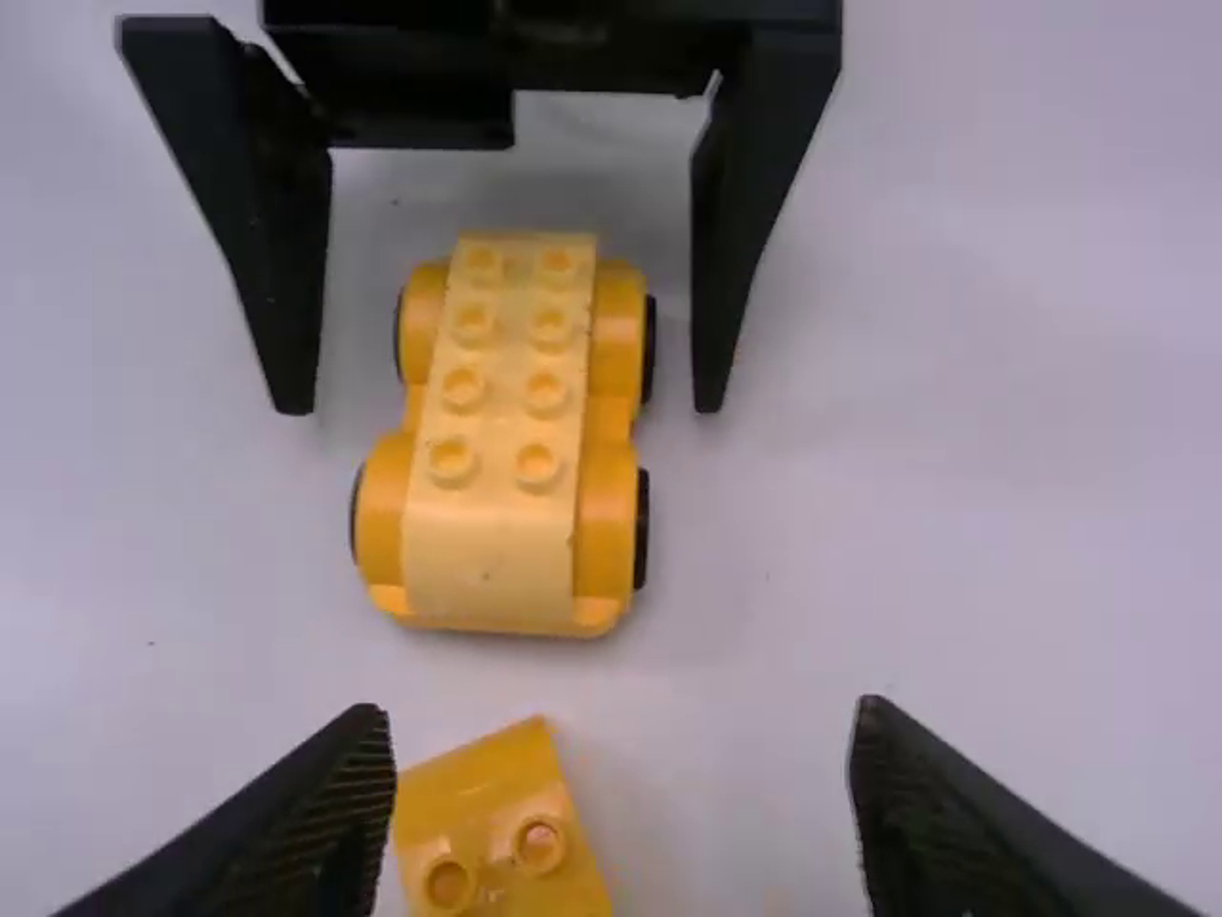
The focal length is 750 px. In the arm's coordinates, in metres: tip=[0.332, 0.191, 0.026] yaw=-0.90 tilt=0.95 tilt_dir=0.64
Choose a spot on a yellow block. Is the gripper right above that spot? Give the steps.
Yellow block: pixel (491, 828)
Going straight down, the gripper lands at: (608, 791)
Offset right in the image ~ -0.020 m
Offset up in the image ~ -0.008 m
Image right, in the arm's axes = (cos(yaw), sin(yaw)) = (cos(-0.90), sin(-0.90)) = (0.622, -0.783)
Image up, in the arm's axes = (-sin(yaw), cos(yaw)) = (0.783, 0.622)
Move = offset right * image right + offset up * image up = -0.020 * (0.622, -0.783) + (-0.008) * (0.783, 0.622) = (-0.019, 0.011) m
New position = tip + move = (0.332, 0.191) + (-0.019, 0.011) = (0.313, 0.202) m
Length of the move = sqrt((-0.019)**2 + 0.011**2) = 0.022 m
Lined up (within 0.02 m)? 0.022 >= 0.02, so no
